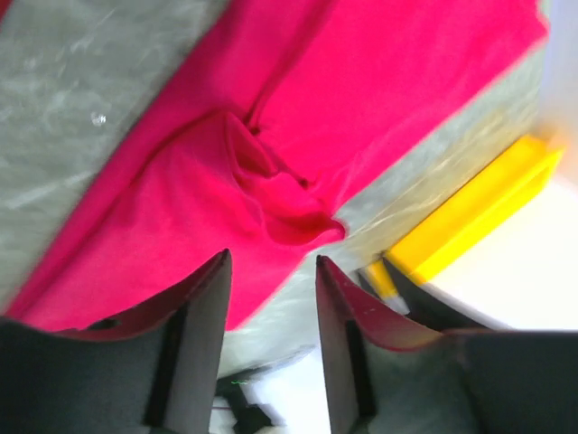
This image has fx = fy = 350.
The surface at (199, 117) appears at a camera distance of 19.3 cm.
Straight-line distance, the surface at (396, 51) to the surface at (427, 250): 44.5 cm.
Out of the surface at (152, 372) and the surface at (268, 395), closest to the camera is the surface at (152, 372).
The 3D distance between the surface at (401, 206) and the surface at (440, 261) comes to 36.9 cm.
